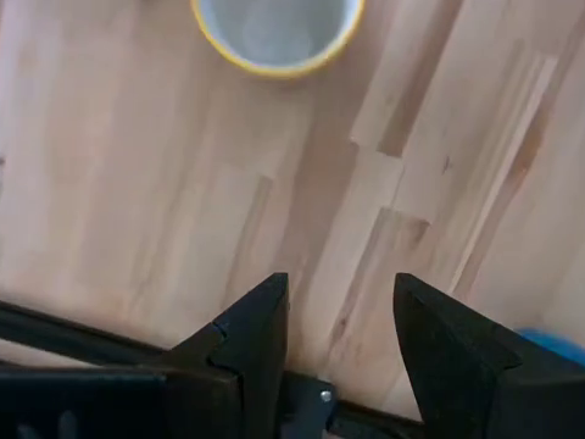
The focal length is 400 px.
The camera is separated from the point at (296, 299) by 33.9 cm.
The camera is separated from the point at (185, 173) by 31.6 cm.
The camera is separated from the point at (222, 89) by 30.2 cm.
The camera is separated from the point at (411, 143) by 30.9 cm.
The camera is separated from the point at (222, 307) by 34.2 cm.
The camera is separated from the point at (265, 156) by 31.3 cm.
